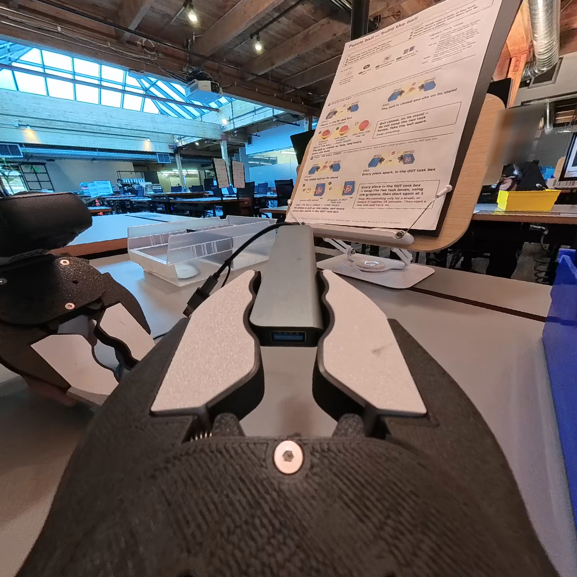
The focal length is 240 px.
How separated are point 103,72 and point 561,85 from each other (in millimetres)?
9041

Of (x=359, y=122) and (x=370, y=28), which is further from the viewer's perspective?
(x=370, y=28)

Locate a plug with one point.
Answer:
(199, 296)

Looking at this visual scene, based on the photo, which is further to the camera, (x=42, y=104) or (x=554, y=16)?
(x=42, y=104)

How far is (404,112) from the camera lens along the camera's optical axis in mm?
412

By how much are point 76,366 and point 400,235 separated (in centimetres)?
40.3

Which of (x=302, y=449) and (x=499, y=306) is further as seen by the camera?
(x=499, y=306)

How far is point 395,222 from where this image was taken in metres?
0.381

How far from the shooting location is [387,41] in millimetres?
478

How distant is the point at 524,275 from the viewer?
1826mm

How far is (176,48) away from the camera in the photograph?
402.6cm

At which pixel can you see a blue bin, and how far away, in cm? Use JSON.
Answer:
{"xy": [562, 343], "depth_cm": 20.5}

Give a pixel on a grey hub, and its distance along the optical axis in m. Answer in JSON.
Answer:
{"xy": [288, 280], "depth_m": 0.118}

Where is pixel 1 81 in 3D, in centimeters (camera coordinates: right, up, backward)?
(-541.2, 390.1, -455.8)

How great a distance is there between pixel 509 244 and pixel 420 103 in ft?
5.254

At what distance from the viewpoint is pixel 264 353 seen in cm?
27.5

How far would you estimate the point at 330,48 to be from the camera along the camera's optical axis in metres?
4.741

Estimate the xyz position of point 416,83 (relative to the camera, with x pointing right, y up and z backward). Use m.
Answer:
(0.218, 0.349, -0.412)

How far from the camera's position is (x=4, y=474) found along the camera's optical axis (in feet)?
0.534

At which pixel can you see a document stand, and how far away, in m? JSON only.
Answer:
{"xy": [390, 125], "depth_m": 0.422}

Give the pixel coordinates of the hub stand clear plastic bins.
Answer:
(187, 250)

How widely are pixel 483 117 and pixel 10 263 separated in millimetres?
555
